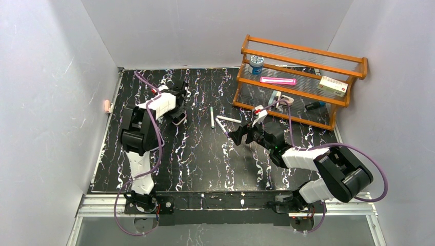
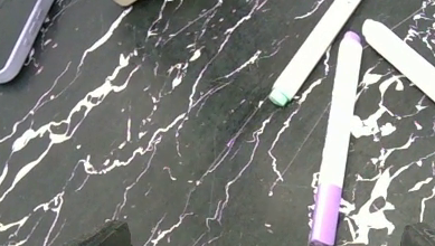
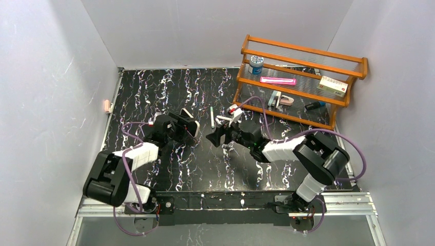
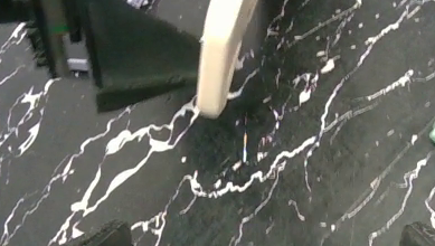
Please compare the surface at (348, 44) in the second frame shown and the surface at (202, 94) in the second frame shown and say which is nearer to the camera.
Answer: It's the surface at (348, 44) in the second frame shown.
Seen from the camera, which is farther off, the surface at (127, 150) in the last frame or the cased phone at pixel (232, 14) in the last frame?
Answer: That's the surface at (127, 150) in the last frame.
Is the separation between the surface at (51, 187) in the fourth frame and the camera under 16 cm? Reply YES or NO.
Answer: NO
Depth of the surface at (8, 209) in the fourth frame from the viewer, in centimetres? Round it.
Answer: Around 36 cm.
